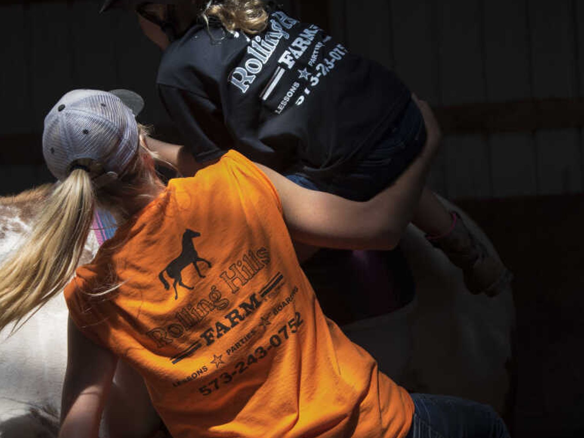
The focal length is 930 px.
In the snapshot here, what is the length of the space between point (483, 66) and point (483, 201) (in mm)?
836

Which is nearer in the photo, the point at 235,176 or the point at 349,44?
the point at 235,176

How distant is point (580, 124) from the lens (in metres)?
5.84

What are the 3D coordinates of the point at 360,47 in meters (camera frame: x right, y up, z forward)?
(0.42, 1.06, 5.82)

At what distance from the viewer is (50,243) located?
1.53m

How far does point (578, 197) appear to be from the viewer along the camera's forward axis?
18.9ft

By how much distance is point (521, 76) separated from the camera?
5.86 m

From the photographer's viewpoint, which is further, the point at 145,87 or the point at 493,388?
the point at 145,87

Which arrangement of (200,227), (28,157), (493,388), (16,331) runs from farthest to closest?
(28,157)
(493,388)
(16,331)
(200,227)

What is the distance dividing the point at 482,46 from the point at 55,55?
266cm

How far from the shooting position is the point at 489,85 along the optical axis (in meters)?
5.86

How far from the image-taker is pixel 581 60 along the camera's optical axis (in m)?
5.86

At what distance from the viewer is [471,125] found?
5.81 m

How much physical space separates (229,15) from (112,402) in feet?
2.76

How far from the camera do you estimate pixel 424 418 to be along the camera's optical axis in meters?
1.65

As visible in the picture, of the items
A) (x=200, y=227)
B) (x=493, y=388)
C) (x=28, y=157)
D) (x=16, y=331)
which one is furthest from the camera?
(x=28, y=157)

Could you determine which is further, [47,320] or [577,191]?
[577,191]

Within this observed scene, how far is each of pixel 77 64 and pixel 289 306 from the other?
4619mm

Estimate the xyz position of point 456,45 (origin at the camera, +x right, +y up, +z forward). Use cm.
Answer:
(100, 107, 584)

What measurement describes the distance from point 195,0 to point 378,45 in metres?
3.85

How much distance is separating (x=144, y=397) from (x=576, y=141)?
15.2ft

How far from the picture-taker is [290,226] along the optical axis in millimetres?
1659

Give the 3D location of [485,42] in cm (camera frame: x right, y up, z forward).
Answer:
(118, 108, 584)
